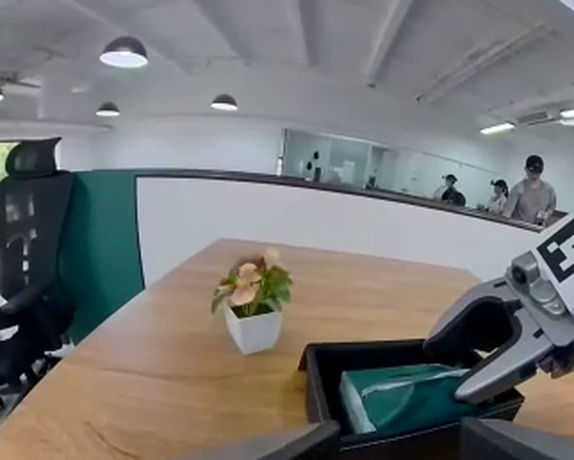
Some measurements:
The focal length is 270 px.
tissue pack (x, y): x=400, y=396
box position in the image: x=319, y=361
